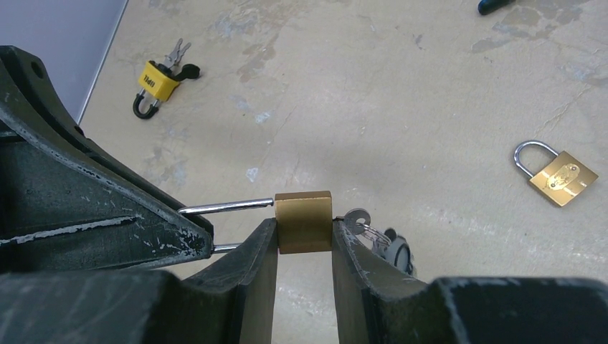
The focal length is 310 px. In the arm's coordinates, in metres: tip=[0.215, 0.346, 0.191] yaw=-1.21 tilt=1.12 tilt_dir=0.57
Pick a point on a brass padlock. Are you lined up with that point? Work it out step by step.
Brass padlock: pixel (564, 178)
Spot straight below the gripper: (305, 231)
Offset right in the picture ≈ 0.159 m
Offset up in the picture ≈ 0.049 m
Picture right, in the arm's axes = (cos(yaw), sin(yaw)) = (cos(-1.21), sin(-1.21)) = (0.353, -0.936)
Picture up, in the arm's axes = (-sin(yaw), cos(yaw)) = (0.936, 0.353)
Move = offset right × picture right + offset up × picture up = 0.159 × (0.353, -0.936) + 0.049 × (0.936, 0.353) = (0.102, -0.132) m
Target = tip + move = (0.215, 0.346) + (0.102, -0.132) = (0.317, 0.214) m
Length of the move = √(0.102² + (-0.132)²) = 0.167 m
Lined up (within 0.02 m)? 0.167 ≥ 0.02, so no
